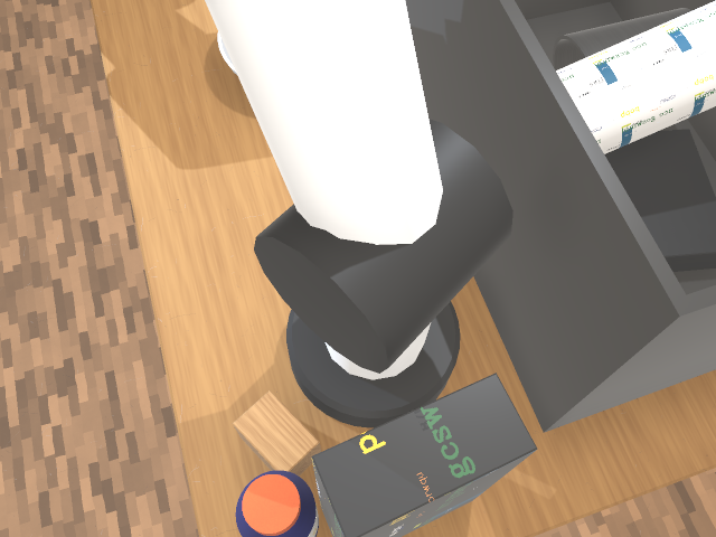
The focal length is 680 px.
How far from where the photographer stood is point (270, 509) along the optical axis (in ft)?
1.185

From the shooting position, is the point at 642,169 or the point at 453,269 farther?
the point at 642,169

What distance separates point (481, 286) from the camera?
52.5 cm

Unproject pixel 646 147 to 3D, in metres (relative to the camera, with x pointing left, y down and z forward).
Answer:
(-0.241, -0.102, 0.556)

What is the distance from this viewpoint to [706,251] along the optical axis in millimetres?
513

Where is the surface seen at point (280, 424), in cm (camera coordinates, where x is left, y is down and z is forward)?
(5.0, 10.0, 44.0)

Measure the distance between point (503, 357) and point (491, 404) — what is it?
0.651 ft

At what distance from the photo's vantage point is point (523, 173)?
0.397m

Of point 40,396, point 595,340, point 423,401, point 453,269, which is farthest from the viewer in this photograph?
point 40,396

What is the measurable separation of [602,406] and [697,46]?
249 mm

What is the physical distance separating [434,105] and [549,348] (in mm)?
204

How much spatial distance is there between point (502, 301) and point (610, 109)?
151mm

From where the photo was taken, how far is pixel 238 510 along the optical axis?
38.5cm

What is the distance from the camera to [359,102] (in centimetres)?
25.5

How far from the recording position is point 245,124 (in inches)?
23.47

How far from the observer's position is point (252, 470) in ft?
1.534

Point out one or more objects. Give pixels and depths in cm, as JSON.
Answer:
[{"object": "jar", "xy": [668, 73], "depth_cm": 43.3}, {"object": "block", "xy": [276, 435], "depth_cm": 43.7}, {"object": "bottle", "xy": [276, 507], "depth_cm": 36.2}, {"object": "box", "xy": [422, 462], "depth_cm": 30.2}]

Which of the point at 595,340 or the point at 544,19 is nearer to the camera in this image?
the point at 595,340
